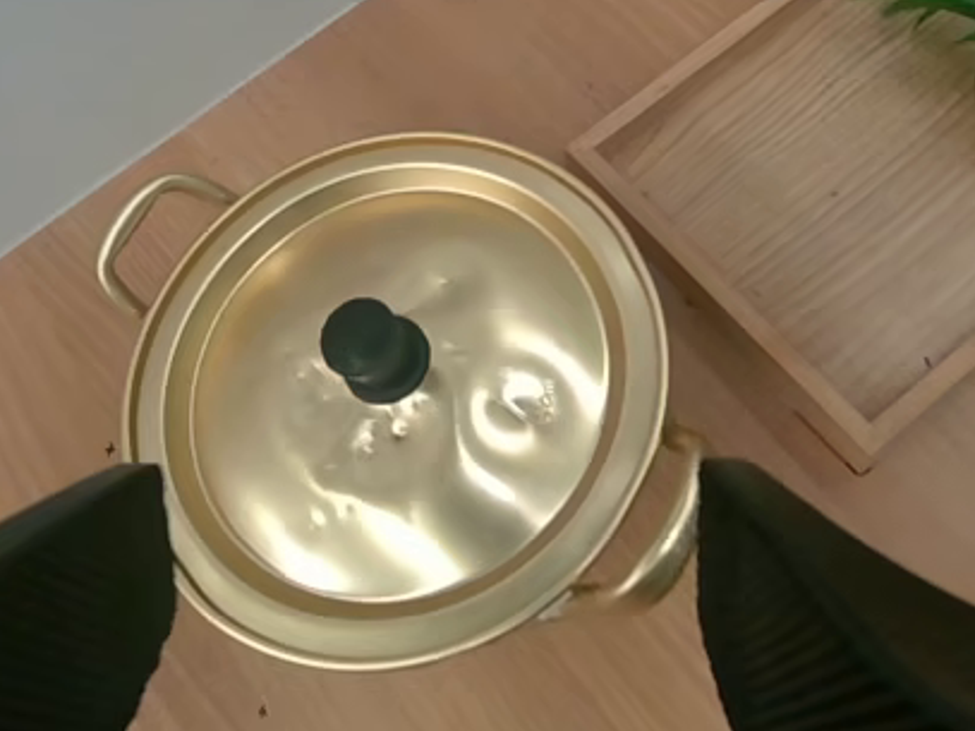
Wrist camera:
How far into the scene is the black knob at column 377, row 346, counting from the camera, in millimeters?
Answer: About 259 mm from the camera.
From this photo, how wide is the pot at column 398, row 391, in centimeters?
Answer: That'd be about 16.8 cm.
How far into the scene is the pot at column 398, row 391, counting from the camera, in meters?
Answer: Depth: 0.275 m.
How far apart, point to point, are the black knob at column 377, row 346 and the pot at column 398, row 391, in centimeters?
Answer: That's roughly 2.2 cm.
